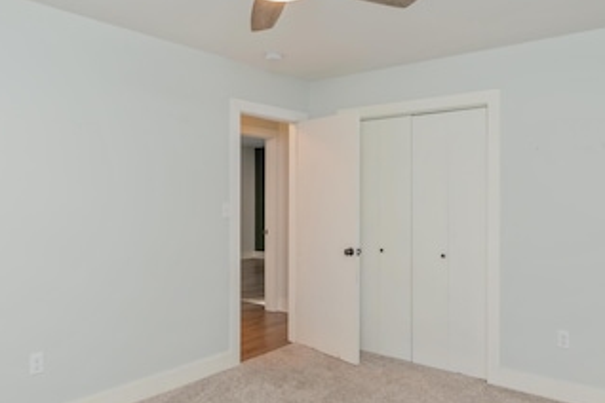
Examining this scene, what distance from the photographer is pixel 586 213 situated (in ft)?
11.1

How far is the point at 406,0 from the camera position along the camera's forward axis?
2016mm

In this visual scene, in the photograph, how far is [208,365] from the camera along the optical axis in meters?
3.87

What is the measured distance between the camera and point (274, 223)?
19.4 ft

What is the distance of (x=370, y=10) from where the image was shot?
288cm

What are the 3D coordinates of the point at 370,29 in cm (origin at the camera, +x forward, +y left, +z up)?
(322, -42, 108)

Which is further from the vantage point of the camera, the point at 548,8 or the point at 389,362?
the point at 389,362

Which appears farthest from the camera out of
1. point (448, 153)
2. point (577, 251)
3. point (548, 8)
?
point (448, 153)

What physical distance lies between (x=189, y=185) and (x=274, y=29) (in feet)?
4.12

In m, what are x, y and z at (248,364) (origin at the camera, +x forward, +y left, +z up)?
(4.15, 0.43, -1.26)

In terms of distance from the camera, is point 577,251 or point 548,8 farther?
point 577,251

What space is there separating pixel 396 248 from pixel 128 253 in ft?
7.05

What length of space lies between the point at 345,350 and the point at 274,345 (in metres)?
0.69

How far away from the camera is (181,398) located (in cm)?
347

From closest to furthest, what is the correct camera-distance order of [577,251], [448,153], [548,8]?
[548,8] → [577,251] → [448,153]

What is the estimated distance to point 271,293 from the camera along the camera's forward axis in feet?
19.7

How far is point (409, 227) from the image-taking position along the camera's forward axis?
4.29m

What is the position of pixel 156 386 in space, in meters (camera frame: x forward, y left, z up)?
(3.53, 0.97, -1.22)

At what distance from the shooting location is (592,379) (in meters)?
3.39

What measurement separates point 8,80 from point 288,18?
5.16 ft

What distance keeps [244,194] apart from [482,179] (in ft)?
22.2

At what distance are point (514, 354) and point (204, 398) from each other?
83.8 inches

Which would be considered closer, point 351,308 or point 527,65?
point 527,65
